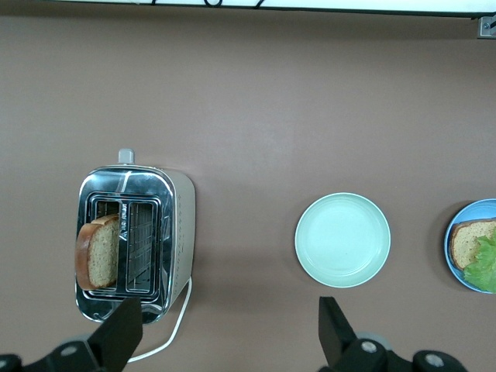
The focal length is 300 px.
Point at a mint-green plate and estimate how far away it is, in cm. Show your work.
Pixel: (343, 234)
Edges: (295, 240), (390, 240)
Span in the image = 390 - 295 = 95 px
Actual span ≈ 19.7 cm
Distance = focal length · actual span / span in the image = 300 · 19.7 / 95 = 62.2 cm
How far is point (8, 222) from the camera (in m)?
0.644
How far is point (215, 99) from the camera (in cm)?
63.6
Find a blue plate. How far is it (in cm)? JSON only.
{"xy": [483, 209], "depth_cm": 62.7}
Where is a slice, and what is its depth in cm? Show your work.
Pixel: (97, 243)
Edges: (95, 288), (98, 218)
Span in the image = √((98 - 95)² + (288 - 218)²) = 70 px
Actual span ≈ 10.2 cm
Distance = focal length · actual span / span in the image = 300 · 10.2 / 70 = 43.7 cm
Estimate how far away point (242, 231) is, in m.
0.642
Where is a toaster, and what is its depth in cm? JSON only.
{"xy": [152, 199], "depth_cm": 46.0}
